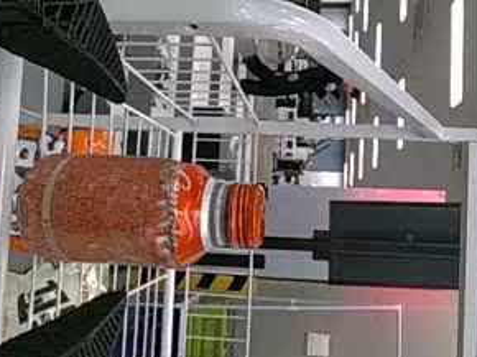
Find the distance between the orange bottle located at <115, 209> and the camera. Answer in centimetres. Roughly 18.0 cm from the viewpoint.
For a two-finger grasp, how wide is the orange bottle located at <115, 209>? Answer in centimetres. Roughly 5.7 cm.
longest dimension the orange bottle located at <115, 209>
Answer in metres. My estimate is 0.130 m.
